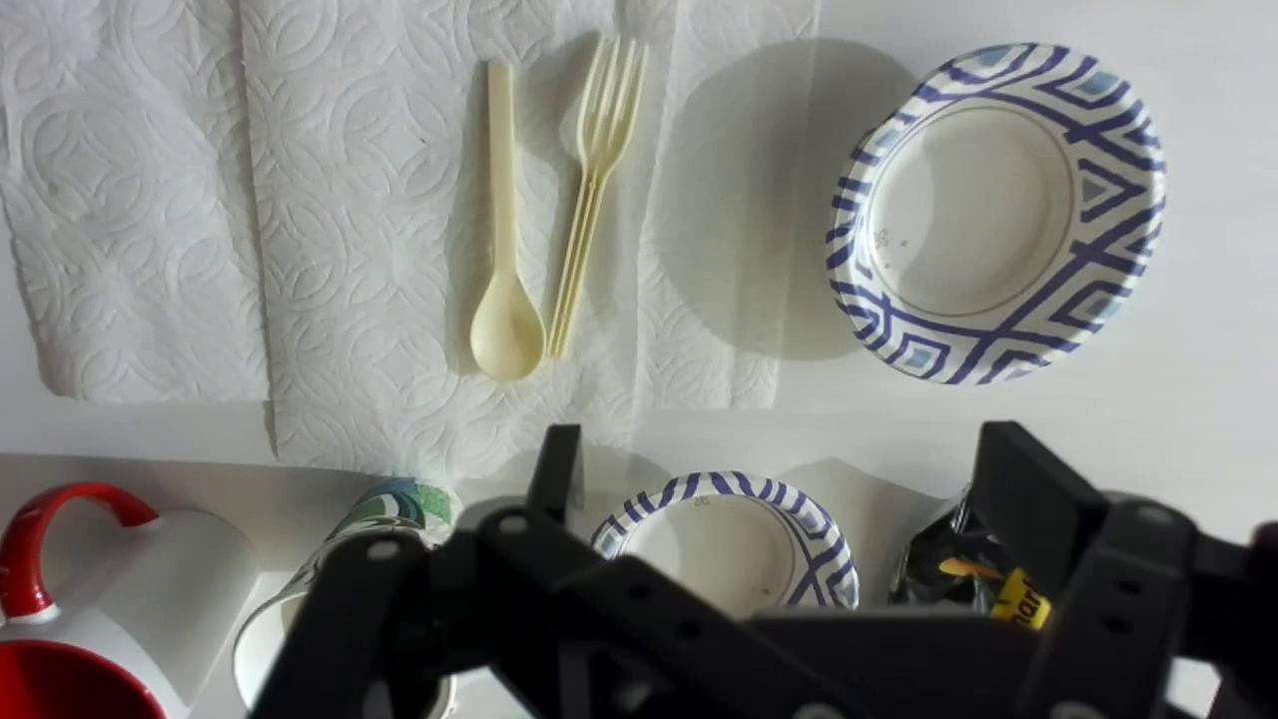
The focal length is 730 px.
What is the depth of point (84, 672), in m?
0.35
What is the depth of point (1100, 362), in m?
0.39
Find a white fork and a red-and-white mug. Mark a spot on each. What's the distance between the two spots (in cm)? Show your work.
White fork: at (614, 81), depth ≈ 32.1 cm
Red-and-white mug: at (108, 650), depth ≈ 29.3 cm
Difference in the image plane ≈ 31.2 cm
Depth difference = 32.1 - 29.3 = 2.8 cm
Total distance = sqrt(difference in the image plane^2 + depth difference^2) = sqrt(31.2^2 + 2.8^2) = 31.3 cm
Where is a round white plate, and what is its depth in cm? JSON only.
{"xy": [991, 238], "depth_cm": 35.7}
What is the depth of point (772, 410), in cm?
38.6
